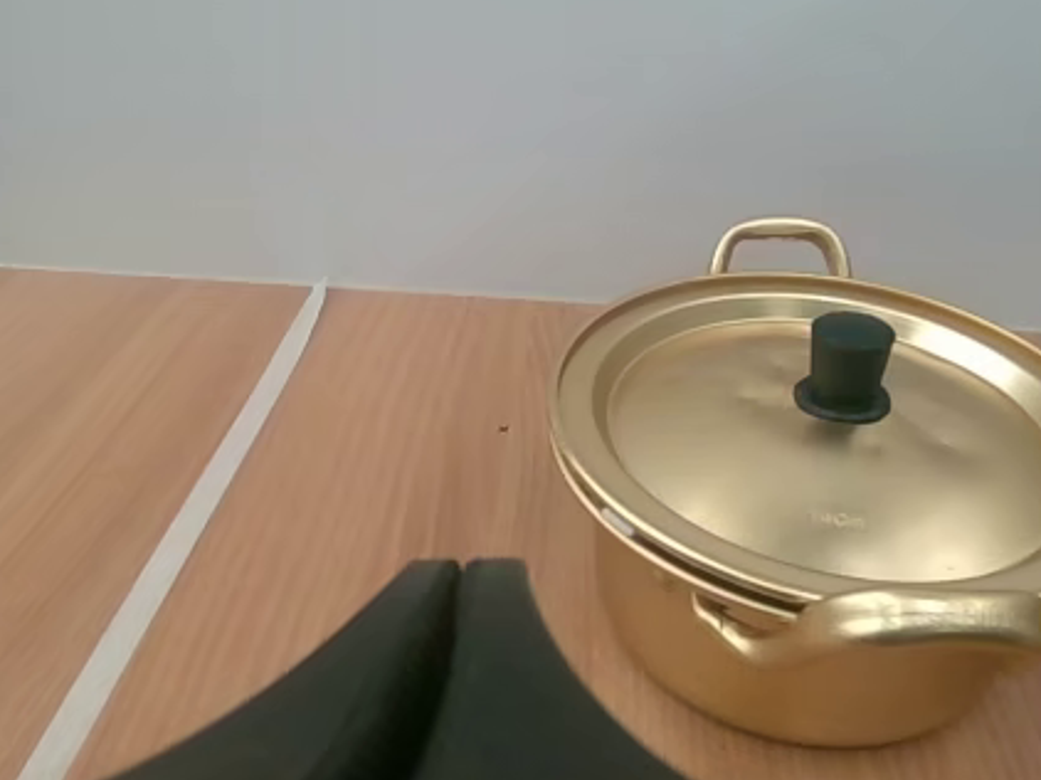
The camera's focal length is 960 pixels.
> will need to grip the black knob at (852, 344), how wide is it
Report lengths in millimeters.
20 mm
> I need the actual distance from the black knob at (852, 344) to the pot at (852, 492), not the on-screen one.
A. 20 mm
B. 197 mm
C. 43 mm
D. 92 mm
C. 43 mm
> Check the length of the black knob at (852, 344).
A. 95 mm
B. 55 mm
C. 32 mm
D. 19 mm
C. 32 mm
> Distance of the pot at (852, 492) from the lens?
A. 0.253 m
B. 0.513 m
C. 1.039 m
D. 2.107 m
A. 0.253 m
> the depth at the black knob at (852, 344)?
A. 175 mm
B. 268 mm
B. 268 mm
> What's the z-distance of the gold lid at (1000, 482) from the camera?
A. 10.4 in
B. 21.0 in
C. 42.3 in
A. 10.4 in
